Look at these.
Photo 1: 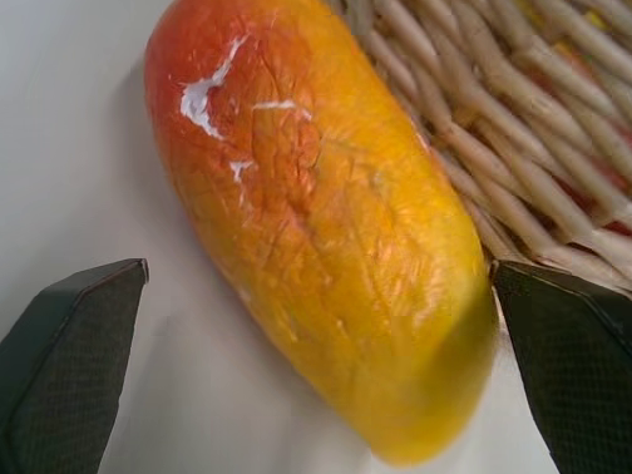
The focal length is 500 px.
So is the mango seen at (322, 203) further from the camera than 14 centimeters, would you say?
No.
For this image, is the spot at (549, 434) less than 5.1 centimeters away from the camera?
No.
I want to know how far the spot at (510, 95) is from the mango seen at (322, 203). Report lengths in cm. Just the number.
4.4
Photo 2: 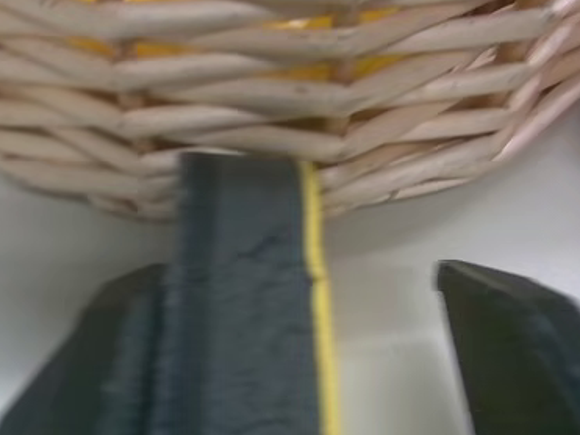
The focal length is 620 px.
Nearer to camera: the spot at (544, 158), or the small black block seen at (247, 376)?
small black block seen at (247, 376)
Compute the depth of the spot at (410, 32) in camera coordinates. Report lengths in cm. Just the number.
9.3
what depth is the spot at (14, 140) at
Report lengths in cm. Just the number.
12.1
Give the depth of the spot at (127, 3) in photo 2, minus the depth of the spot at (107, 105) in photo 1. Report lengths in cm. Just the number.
-4.1
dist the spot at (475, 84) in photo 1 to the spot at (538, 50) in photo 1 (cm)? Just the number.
1.3
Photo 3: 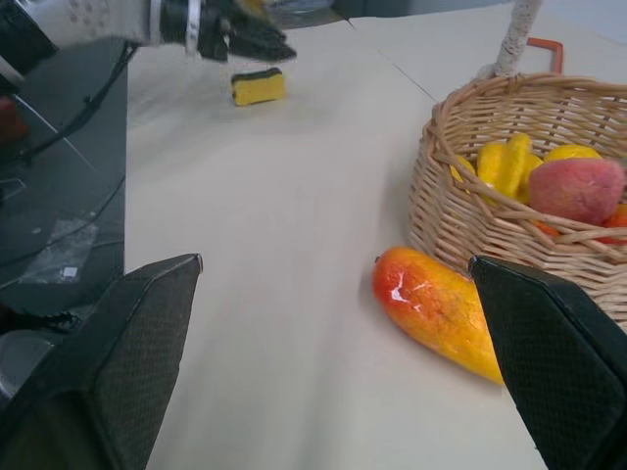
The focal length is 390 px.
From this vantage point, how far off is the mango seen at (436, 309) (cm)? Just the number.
23.9
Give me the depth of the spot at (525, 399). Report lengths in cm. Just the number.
7.6
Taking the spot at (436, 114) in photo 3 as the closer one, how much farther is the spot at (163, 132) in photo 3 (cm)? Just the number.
16.6
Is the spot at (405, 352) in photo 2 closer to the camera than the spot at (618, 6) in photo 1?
No.
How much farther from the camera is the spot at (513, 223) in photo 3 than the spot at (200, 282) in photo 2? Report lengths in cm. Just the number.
14.8
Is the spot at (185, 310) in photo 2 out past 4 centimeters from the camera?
Yes.
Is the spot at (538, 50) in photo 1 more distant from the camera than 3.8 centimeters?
Yes.
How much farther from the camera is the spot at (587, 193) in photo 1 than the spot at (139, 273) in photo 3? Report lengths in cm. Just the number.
2.4
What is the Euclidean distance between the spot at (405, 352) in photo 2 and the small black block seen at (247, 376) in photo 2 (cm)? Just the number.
5.0
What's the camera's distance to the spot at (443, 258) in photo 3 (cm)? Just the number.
28.3
